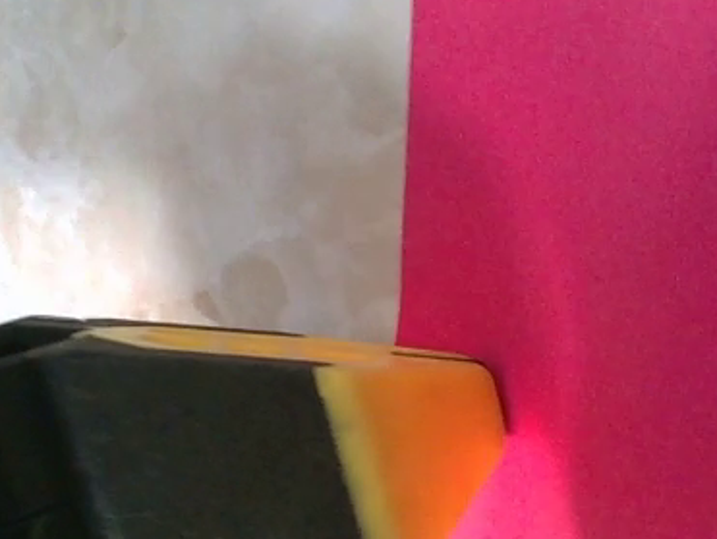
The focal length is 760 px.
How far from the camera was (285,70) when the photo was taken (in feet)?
0.501

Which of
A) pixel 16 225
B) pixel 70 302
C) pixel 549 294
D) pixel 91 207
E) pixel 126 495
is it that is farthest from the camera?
pixel 16 225

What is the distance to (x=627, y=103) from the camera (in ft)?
0.341

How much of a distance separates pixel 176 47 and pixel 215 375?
0.351 feet

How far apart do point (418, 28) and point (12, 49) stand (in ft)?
0.547

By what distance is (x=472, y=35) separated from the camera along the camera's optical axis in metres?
0.120

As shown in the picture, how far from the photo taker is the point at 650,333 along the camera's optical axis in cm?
10.7

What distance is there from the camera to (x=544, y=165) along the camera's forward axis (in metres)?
0.115

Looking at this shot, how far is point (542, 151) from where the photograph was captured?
0.114 metres

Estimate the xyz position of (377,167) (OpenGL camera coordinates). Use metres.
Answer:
(0.004, 0.018, -0.140)

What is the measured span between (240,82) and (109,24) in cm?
5.5

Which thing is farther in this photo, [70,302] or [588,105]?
[70,302]

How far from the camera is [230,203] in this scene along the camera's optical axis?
6.90 inches

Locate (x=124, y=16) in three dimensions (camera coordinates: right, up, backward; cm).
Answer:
(-5.7, 6.1, -19.1)

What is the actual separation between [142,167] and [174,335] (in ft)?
0.316

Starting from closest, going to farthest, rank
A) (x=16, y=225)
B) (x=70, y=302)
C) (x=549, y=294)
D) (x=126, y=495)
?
(x=126, y=495), (x=549, y=294), (x=70, y=302), (x=16, y=225)

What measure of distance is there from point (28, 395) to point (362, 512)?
1.79 inches

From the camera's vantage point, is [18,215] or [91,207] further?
[18,215]

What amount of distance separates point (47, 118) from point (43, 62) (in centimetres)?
1.6

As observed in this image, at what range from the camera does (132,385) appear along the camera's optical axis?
3.66 inches

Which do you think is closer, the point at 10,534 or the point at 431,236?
the point at 10,534

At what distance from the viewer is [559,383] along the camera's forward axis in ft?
0.393

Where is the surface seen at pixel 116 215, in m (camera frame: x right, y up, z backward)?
(-0.068, 0.015, -0.216)
